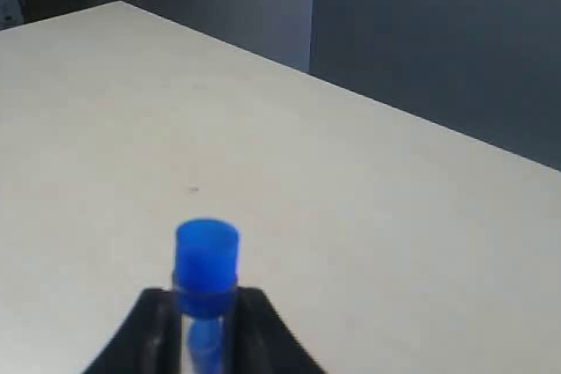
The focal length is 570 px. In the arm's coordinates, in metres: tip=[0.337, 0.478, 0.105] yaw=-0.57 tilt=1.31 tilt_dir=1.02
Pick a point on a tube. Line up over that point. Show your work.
Tube: at (205, 258)
Spot straight below the gripper: below the image
Error right in the image ≈ 0.002 m
Error up in the image ≈ -0.006 m, after correcting for the viewing angle (in raw pixels, the point is above the landing spot)
Image right, in the arm's axes = (cos(yaw), sin(yaw)) = (cos(-0.57), sin(-0.57)) = (0.842, -0.540)
Image up, in the arm's axes = (-sin(yaw), cos(yaw)) = (0.540, 0.842)
Move = error right · image right + error up · image up = 0.002 · (0.842, -0.540) + (-0.006) · (0.540, 0.842) = (-0.002, -0.006) m
New position = tip + move = (0.337, 0.478) + (-0.002, -0.006) = (0.335, 0.472) m
Distance to move = √((-0.002)² + (-0.006)²) = 0.006 m
Already lined up (within 0.02 m)? 0.006 < 0.02, so yes
